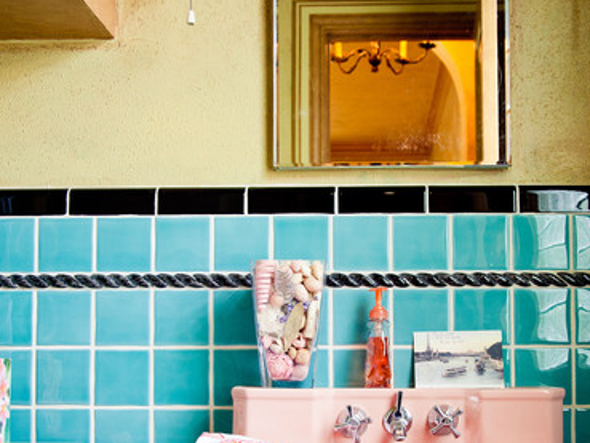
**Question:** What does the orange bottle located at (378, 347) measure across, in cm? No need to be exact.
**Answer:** Approximately 4 cm

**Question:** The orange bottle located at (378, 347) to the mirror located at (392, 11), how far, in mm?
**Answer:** Approximately 662 mm

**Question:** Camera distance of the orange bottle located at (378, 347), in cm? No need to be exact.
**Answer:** Approximately 172 cm

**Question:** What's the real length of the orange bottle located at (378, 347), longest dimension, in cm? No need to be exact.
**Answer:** Approximately 19 cm

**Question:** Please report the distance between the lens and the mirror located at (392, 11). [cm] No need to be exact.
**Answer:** Approximately 179 cm

